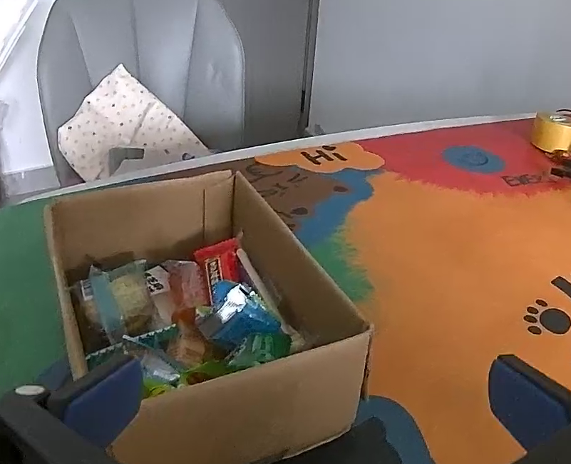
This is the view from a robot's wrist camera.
[request] Estimate the distance that separates the snacks at column 179, row 308 and the cardboard box at column 250, row 411. Answer in a sentence.
[reply] My estimate is 12.2 centimeters.
[request] Where along the depth axis is the snacks at column 179, row 308, counting from the camera? Tell me briefly.
[reply] Maybe 36.6 centimeters.
[request] Looking at this photo, is the spot at pixel column 346, row 416 farther from the camera than the cardboard box at column 250, row 411? (Y/N)
[reply] Y
[request] Camera-wise, the spot at pixel column 67, row 450 or the spot at pixel column 256, row 279, which is closer? Tell me briefly.
[reply] Closer: the spot at pixel column 67, row 450
[request] Say the depth of the spot at pixel column 568, row 247. Tell me briefly.
[reply] Close to 53.8 centimeters.
